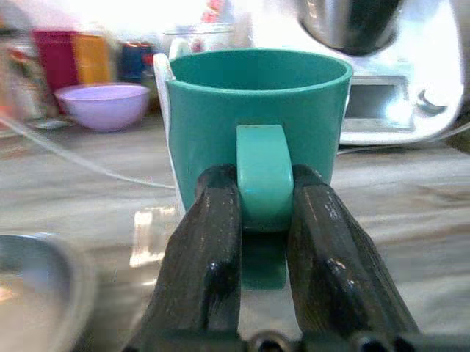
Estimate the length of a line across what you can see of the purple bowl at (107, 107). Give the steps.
Actual span ≈ 12.9 cm
Edge pixels: (67, 109), (147, 106)
Apparent span = √((147 − 67)² + (109 − 106)²) = 80 px
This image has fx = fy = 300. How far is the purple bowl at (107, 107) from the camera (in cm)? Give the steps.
Depth = focal length × actual span ÷ apparent span = 300 × 12.9 ÷ 80 = 48.4 cm
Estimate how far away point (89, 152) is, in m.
0.424
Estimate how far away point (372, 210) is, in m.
0.289
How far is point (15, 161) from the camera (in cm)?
40.2
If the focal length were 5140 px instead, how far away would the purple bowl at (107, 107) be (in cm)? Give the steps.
Depth = focal length × actual span ÷ apparent span = 5140 × 12.9 ÷ 80 = 828.8 cm
